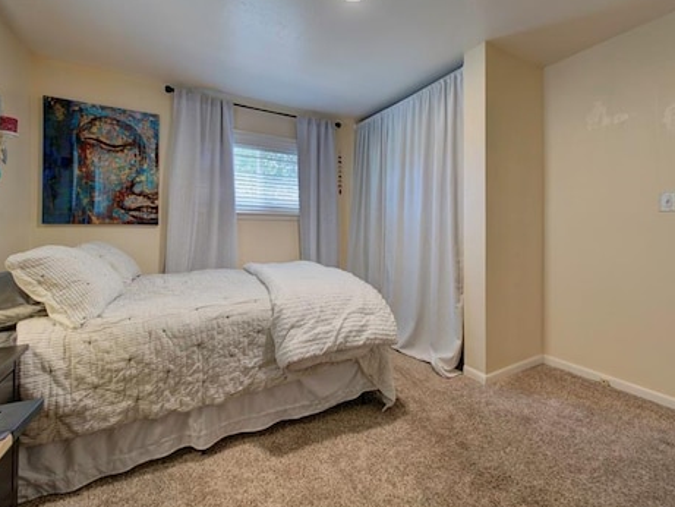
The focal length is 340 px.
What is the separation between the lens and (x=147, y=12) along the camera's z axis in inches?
77.5

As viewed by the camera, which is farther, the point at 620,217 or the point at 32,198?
the point at 32,198

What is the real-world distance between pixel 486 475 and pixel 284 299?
3.90ft

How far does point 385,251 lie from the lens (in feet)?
10.8

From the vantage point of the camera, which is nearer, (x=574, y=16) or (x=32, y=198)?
(x=574, y=16)

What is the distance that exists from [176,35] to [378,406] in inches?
106

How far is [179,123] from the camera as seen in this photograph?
2952 millimetres

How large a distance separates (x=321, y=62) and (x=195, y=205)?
1.64 meters

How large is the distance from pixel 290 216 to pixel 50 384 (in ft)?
8.08

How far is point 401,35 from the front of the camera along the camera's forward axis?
6.88 ft

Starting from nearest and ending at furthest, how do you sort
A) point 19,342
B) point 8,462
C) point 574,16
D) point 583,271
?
point 8,462
point 19,342
point 574,16
point 583,271

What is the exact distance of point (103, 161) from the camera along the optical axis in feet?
9.14

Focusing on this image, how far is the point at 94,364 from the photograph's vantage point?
4.65ft

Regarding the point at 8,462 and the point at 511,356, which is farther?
the point at 511,356

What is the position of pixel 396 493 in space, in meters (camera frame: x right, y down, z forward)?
(0.24, 0.94, 1.40)

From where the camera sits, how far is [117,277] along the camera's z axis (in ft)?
6.71

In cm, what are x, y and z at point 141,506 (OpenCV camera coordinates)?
(-73, 95, 140)

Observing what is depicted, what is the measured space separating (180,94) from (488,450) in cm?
340

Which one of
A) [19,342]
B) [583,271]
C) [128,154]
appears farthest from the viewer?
[128,154]

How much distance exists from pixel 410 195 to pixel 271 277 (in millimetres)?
1569

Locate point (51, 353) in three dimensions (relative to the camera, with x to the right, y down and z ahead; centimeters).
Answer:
(-105, 36, 135)

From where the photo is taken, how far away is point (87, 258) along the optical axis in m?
1.78

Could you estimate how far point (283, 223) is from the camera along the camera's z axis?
3.56m
